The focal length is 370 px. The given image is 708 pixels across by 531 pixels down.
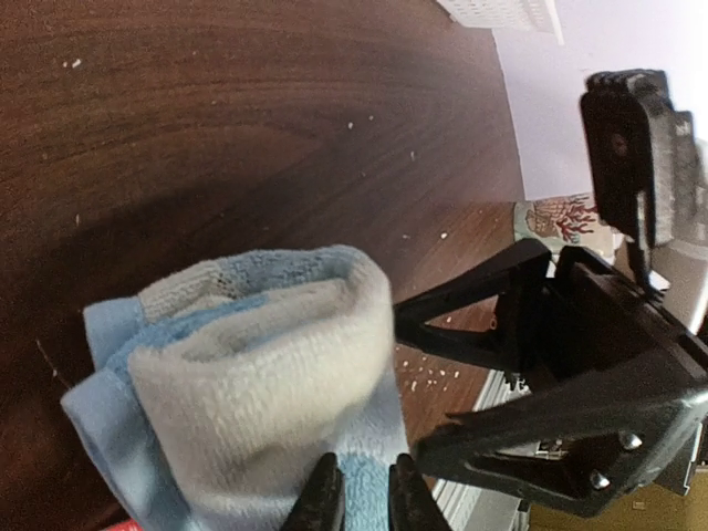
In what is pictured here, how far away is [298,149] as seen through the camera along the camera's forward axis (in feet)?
0.484

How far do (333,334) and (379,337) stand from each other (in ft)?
0.054

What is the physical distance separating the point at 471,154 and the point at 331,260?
283 mm

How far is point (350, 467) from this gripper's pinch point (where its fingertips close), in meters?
0.005

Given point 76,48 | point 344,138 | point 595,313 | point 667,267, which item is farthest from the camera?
point 344,138

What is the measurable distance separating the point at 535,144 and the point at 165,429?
0.642m

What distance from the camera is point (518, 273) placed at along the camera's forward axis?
150mm

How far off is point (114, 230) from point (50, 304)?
28 mm

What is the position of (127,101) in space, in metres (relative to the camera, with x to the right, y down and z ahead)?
(-0.070, -0.052, 0.087)

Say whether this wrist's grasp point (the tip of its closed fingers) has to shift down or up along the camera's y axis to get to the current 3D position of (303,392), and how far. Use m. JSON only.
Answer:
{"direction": "up", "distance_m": 0.028}

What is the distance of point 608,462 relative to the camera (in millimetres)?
89

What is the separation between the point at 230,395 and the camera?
0.067 meters

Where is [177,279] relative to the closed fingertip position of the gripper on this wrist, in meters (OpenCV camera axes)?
(-0.053, -0.052, 0.002)

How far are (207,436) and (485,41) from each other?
21.14 inches

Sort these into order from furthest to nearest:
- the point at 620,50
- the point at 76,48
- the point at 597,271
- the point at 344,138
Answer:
the point at 620,50, the point at 344,138, the point at 597,271, the point at 76,48

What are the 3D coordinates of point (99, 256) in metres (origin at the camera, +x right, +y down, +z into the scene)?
(-0.072, -0.006, 0.084)

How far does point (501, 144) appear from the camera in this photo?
44.3 centimetres

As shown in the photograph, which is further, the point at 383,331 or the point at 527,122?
the point at 527,122

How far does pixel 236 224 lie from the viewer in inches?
4.86

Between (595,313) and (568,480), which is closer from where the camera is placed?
(568,480)

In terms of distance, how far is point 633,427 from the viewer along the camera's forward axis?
0.253 feet

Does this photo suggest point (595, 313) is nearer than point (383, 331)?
No

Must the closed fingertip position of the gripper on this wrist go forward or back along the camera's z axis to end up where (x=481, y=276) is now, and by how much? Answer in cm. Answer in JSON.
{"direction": "forward", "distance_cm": 5.7}

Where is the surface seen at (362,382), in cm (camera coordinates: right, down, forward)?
(0.0, 2.7, 9.3)

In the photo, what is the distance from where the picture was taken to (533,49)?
0.486 metres

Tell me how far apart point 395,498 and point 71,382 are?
0.088 meters

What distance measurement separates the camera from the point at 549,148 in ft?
1.799
